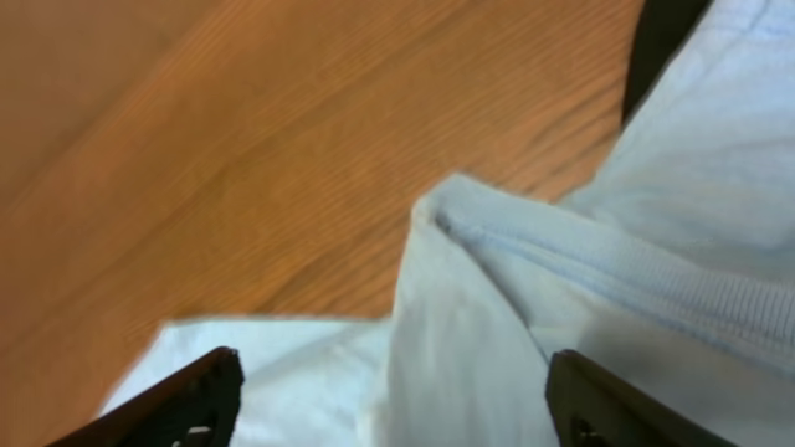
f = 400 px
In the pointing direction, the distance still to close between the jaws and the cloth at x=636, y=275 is 5.8 centimeters.
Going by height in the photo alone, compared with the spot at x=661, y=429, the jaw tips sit higher.
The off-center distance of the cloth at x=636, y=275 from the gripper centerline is 9.1 centimeters right.
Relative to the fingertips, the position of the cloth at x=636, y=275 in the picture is higher.
